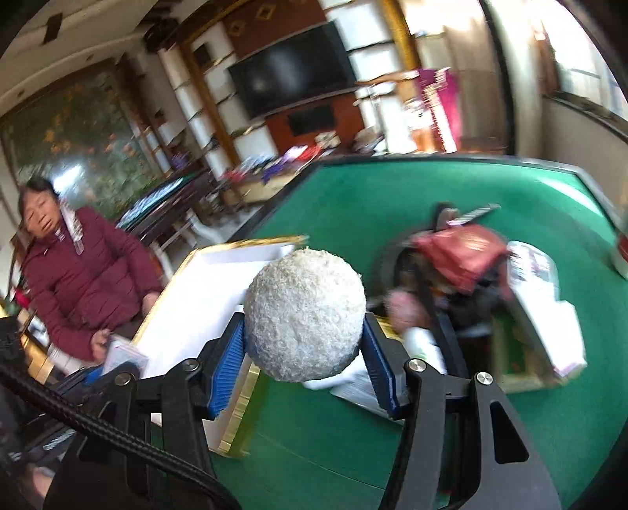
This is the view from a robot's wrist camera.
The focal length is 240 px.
Point to any clutter, then give the depth in metres.
[470, 281], 0.19 m
Looking at this photo, what's the depth of pixel [104, 155]?
Looks like 1.98 m.
